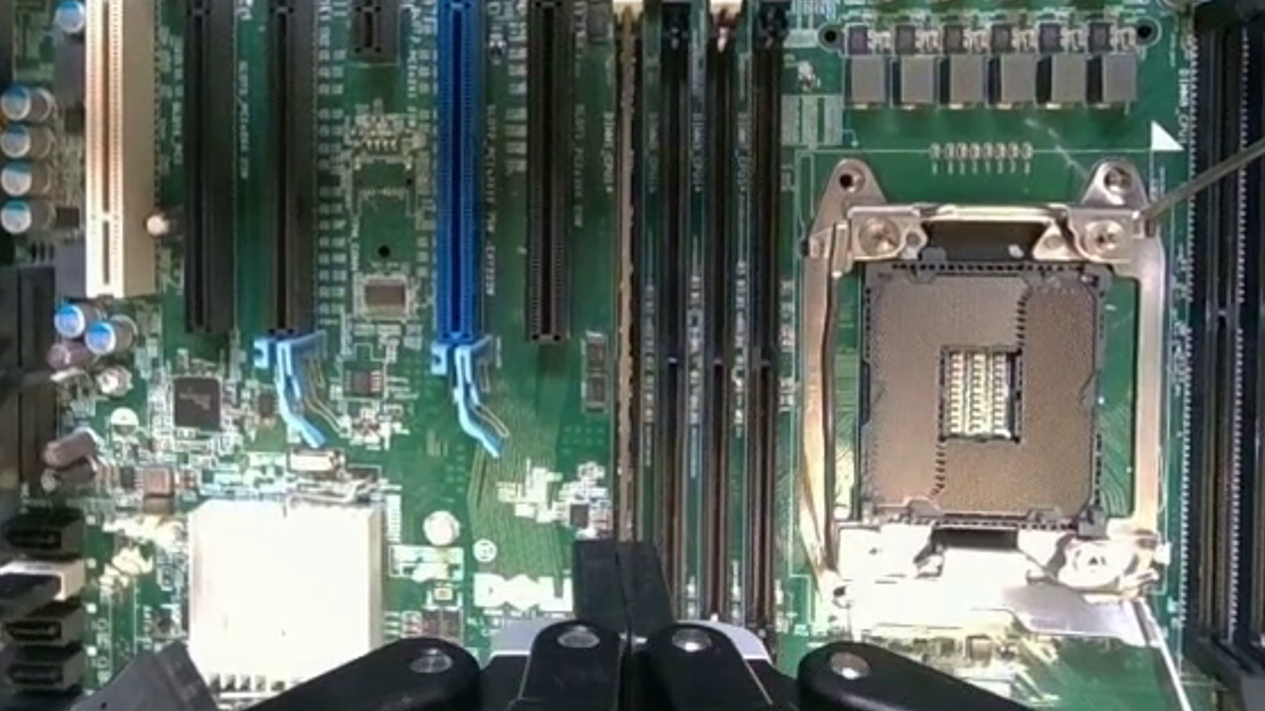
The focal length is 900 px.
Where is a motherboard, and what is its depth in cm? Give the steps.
Position in the image: (659, 141)
Edges: (3, 220), (1241, 220)
Apparent size = 1241 − 3 = 1238 px
True size ≈ 28.1 cm
Distance from the camera = focal length × true size / apparent size = 900 × 28.1 / 1238 = 20.4 cm
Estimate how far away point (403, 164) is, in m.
0.214
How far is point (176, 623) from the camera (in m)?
0.222
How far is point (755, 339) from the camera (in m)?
0.203
